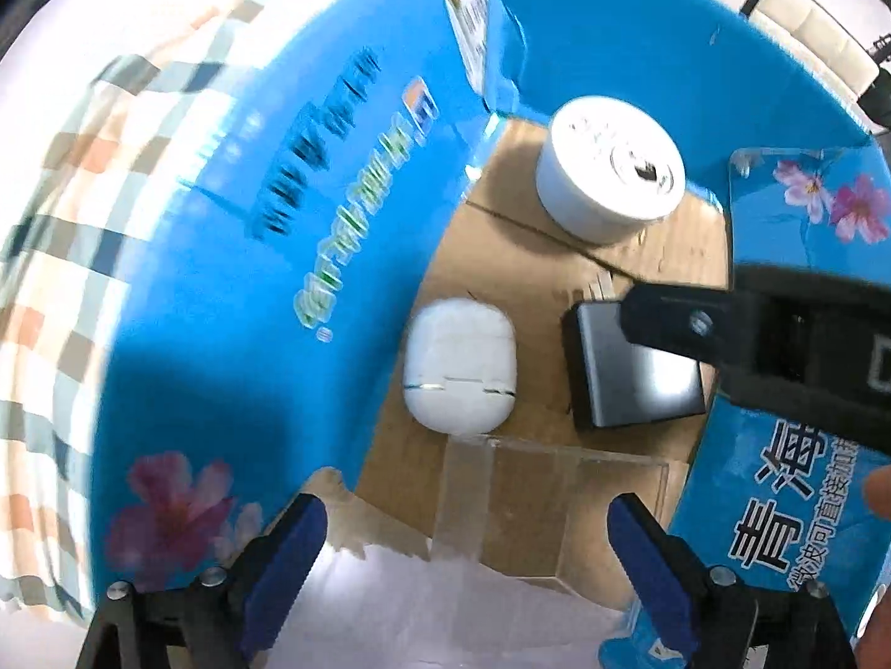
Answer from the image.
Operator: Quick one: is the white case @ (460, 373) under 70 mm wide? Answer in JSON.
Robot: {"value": true}
